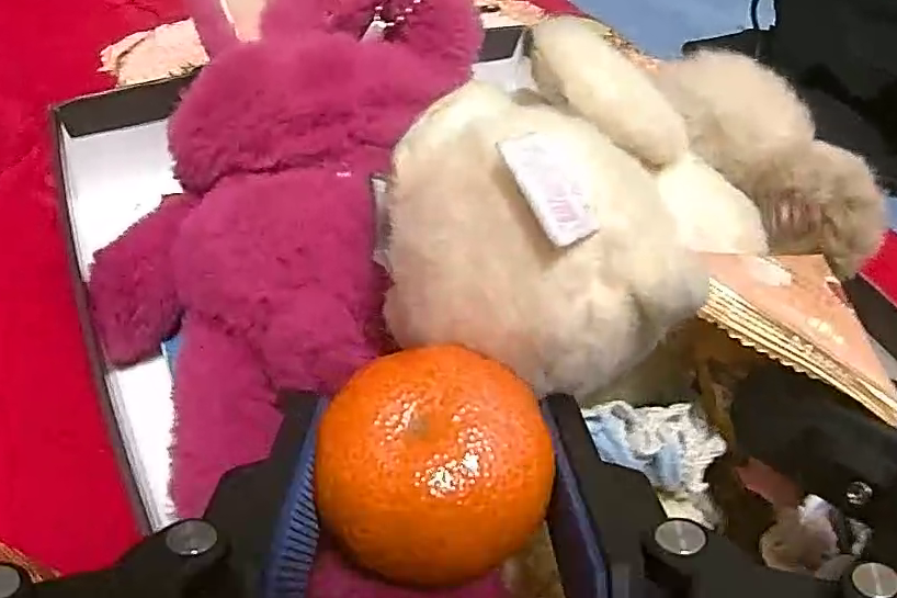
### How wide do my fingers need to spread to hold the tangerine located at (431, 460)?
3.6 cm wide.

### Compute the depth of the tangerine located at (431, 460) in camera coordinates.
About 9.2 cm from the camera.

